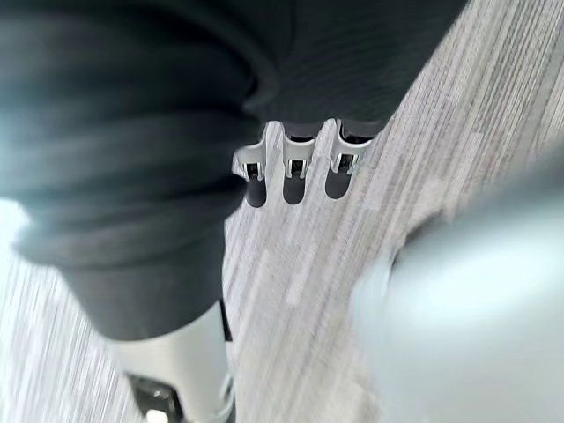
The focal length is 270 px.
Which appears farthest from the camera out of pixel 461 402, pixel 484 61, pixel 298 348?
pixel 298 348

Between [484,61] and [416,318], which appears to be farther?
[484,61]

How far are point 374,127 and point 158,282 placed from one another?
3.96 inches

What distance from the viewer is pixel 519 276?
0.112 metres

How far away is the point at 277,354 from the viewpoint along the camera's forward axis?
66.3cm

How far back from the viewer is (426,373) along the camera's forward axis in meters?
0.129

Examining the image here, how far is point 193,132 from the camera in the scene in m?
0.052

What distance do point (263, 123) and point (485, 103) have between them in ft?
1.863

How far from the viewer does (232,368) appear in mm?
738

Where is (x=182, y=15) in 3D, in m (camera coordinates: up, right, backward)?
(0.034, -0.015, -0.043)

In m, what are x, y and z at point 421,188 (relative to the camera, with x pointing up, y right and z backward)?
(0.067, 0.281, -0.512)

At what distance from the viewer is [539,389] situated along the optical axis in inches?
4.08

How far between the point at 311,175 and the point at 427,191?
0.246 m

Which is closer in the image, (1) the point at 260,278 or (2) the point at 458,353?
(2) the point at 458,353

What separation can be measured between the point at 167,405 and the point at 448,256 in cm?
13.1

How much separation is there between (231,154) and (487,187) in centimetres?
55.0

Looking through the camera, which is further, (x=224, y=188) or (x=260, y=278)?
(x=260, y=278)

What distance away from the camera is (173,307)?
6.1 cm

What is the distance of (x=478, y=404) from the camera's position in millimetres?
114

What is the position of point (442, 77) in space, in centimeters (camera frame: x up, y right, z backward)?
(27.5, 31.8, -50.4)

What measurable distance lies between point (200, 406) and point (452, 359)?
114 millimetres

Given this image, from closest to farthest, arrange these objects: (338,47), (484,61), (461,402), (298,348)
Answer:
(338,47) → (461,402) → (484,61) → (298,348)

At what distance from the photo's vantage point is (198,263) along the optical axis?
0.063m
